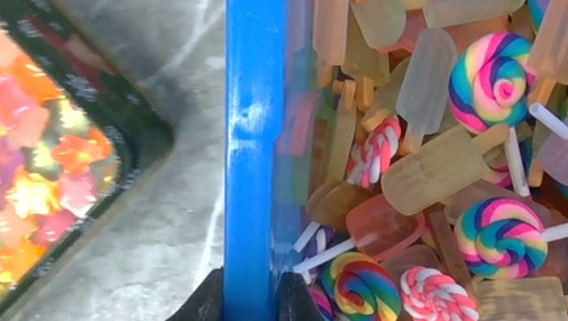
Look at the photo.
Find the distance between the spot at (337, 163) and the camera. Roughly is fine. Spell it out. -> One hundred sixty millimetres.
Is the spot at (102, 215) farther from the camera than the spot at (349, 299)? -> Yes.
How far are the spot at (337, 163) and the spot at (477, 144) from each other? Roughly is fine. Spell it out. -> Thirty-seven millimetres.
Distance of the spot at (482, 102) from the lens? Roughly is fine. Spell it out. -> One hundred forty-nine millimetres.
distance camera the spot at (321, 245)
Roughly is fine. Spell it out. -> One hundred sixty-four millimetres.
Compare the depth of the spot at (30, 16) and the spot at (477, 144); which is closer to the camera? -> The spot at (477, 144).
